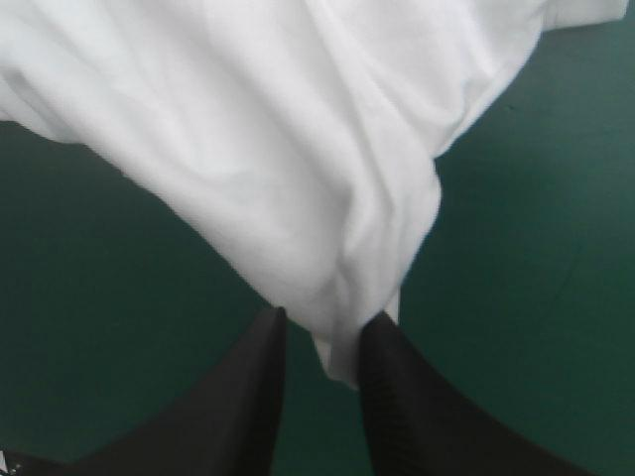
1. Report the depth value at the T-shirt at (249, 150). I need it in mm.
around 152 mm
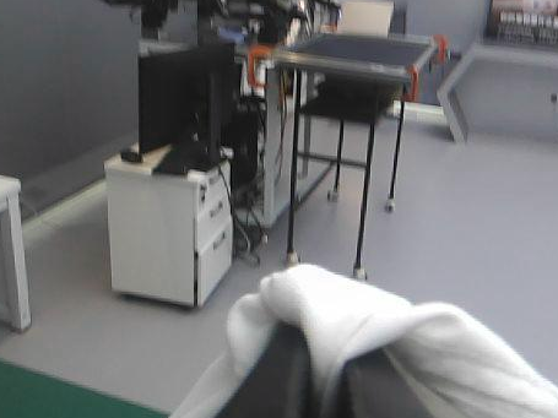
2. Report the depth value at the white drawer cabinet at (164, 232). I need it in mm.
around 2617 mm
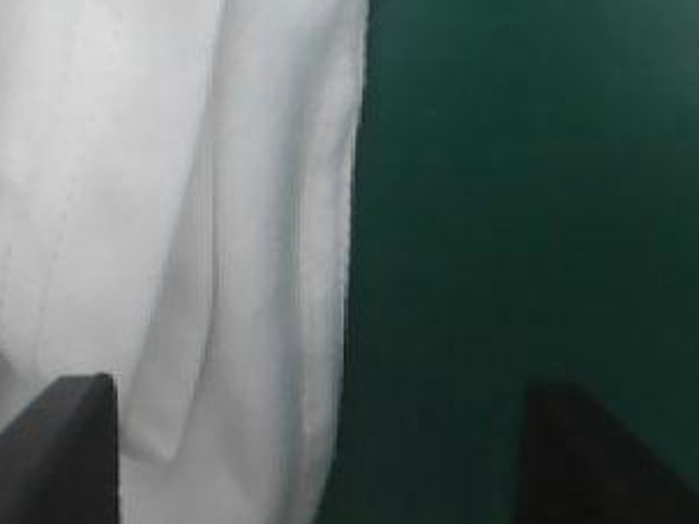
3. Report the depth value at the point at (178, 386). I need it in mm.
around 143 mm
